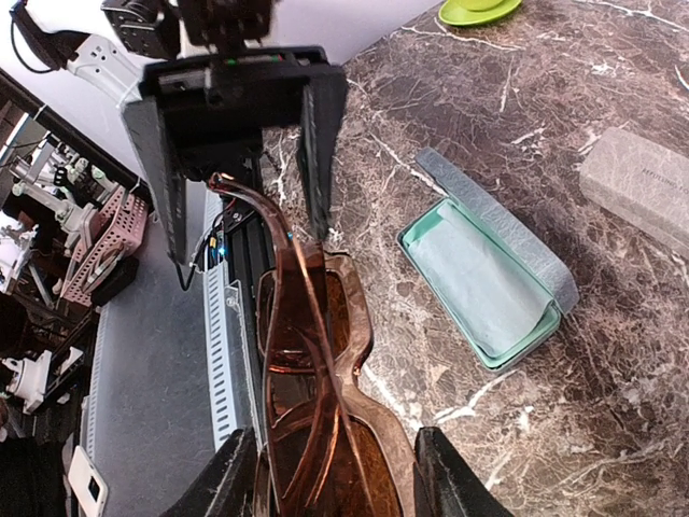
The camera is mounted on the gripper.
Question: Is the spot at (134, 137) at less than 30 cm from the camera?
Answer: Yes

Question: Figure out the depth difference between the spot at (76, 225) and the closer spot at (104, 284)
In cm, please. Roughly is fine. Number only.
Answer: 44

Question: what is distance between the spot at (579, 406) and the spot at (76, 225)
In cm, please. Roughly is fine. Number only.
Answer: 144

Question: Is the spot at (271, 150) located more distant from the camera compared to the spot at (368, 422)?
Answer: Yes

Question: Distance, the spot at (134, 137) to the spot at (113, 282)? In cm, please. Roughly is fine. Number only.
Answer: 64

Question: What's the distance to the spot at (113, 282) from the camera position? In cm, please. Roughly is fine. Number only.
Answer: 67

